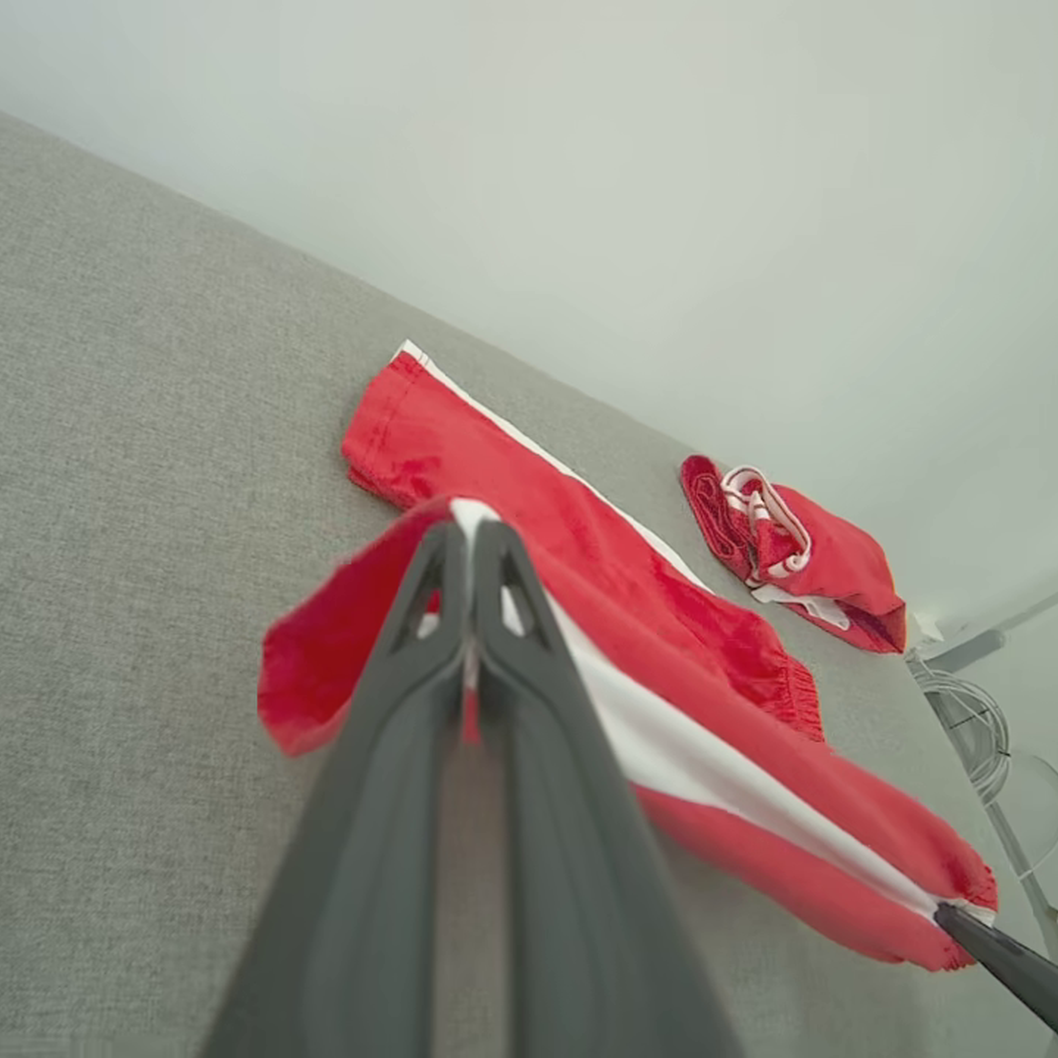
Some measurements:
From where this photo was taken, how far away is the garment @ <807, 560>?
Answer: Estimated at 47.9 cm.
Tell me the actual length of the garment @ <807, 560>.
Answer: It measures roughly 19.3 cm.
